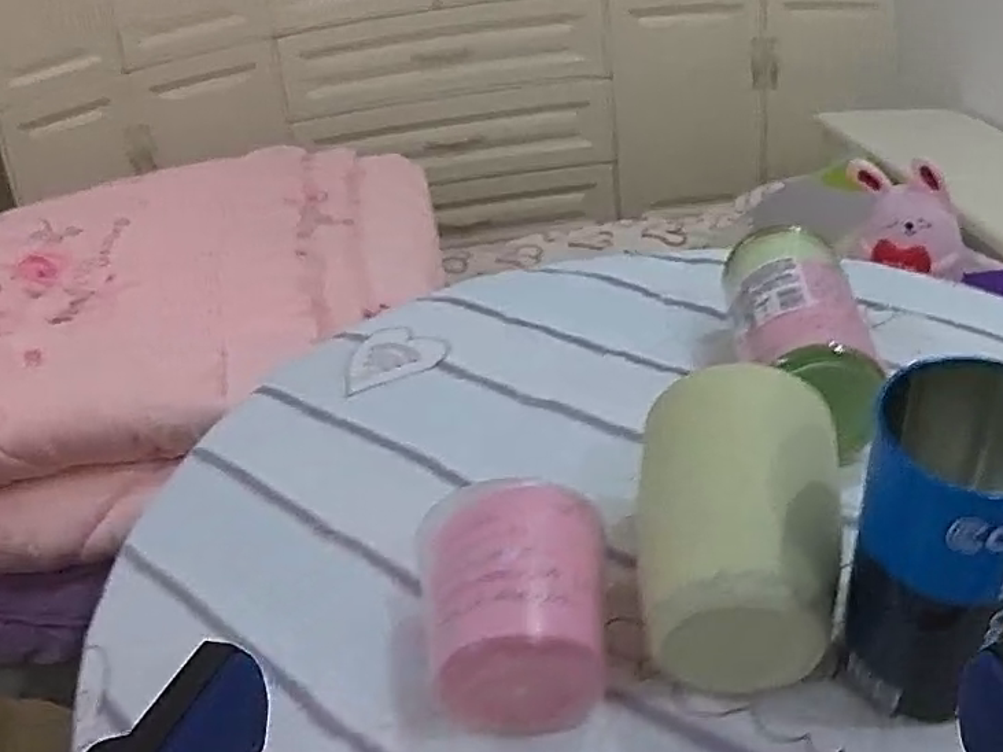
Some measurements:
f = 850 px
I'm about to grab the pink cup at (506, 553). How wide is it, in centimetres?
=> It's about 5.8 centimetres across.
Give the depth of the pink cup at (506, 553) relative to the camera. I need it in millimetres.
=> 269 millimetres, roughly.
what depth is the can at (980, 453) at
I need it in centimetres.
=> Around 25.4 centimetres.
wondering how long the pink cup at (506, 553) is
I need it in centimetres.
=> I'd guess 8.6 centimetres.
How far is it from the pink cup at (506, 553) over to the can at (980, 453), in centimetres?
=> About 15.6 centimetres apart.
